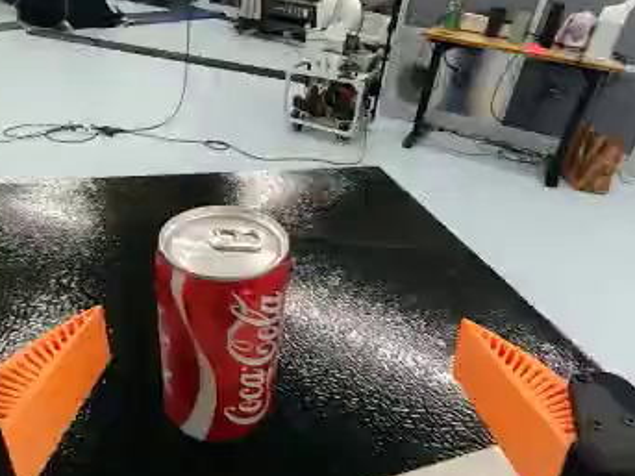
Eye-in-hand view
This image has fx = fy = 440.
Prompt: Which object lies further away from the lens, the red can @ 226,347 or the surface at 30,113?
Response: The surface at 30,113 is the more distant one.

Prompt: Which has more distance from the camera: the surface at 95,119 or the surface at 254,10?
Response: The more distant is the surface at 254,10.

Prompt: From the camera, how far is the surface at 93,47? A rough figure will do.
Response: I'd estimate 4.1 m.

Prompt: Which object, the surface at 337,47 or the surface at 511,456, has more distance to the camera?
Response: The more distant is the surface at 337,47.

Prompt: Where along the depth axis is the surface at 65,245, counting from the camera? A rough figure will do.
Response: Looks like 0.3 m.

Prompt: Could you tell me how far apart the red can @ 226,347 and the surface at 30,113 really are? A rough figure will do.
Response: They're about 3.0 m apart.

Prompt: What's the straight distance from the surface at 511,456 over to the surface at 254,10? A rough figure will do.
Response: It's about 6.3 m.

